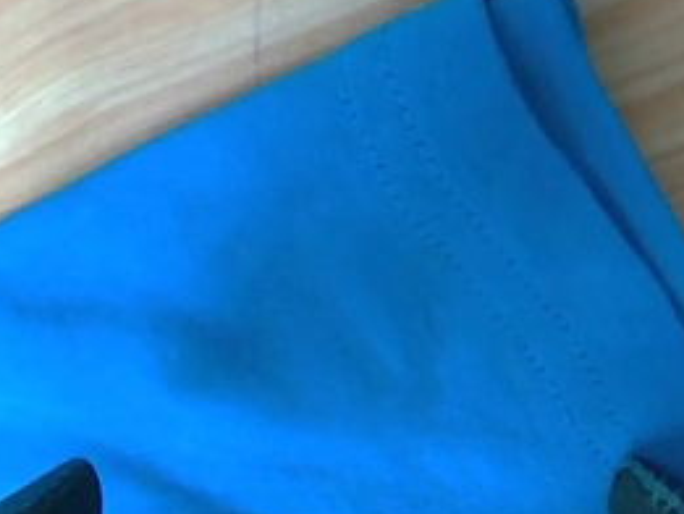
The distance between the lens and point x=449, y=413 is 0.148 m.
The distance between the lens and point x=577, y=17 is 0.129 m.
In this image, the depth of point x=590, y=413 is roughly 0.142 m.
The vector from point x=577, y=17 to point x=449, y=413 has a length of 0.058 m.
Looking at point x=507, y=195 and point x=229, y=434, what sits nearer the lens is point x=507, y=195.
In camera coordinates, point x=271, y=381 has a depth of 0.156 m.
